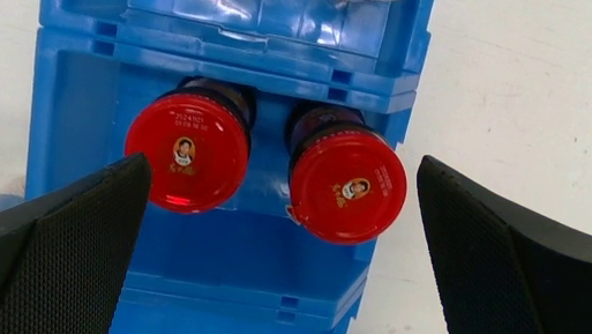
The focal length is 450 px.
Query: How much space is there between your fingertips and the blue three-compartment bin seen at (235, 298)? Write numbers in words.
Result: eighteen centimetres
